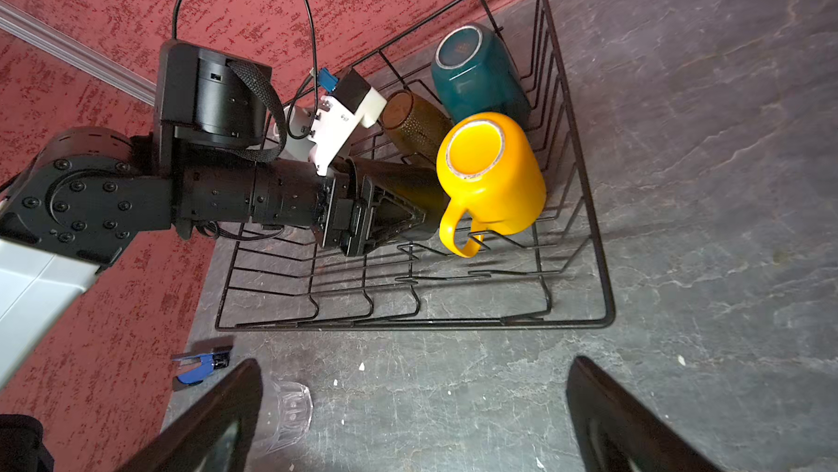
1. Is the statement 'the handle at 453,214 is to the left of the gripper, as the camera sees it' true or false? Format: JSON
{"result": "false"}
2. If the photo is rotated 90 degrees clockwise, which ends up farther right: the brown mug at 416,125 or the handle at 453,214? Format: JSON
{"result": "the brown mug"}
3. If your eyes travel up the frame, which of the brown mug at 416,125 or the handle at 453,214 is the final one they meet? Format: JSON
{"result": "the brown mug"}
